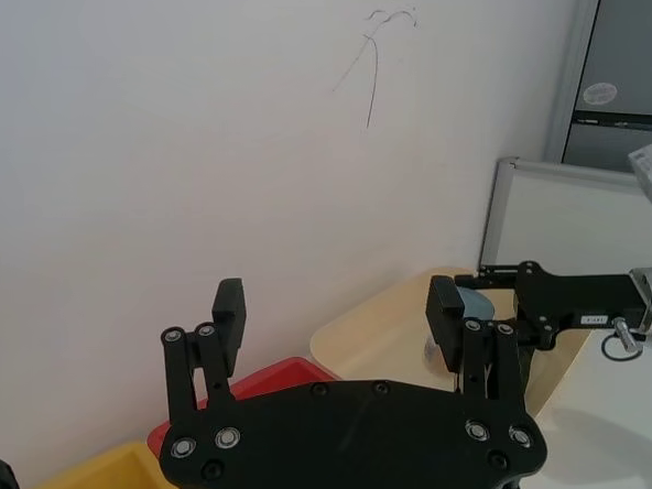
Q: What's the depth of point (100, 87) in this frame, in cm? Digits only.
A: 32.1
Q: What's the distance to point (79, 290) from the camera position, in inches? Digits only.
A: 14.2
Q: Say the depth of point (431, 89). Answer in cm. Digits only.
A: 61.1
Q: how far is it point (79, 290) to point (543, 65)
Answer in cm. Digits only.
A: 89.9
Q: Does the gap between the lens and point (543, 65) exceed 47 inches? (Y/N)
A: N
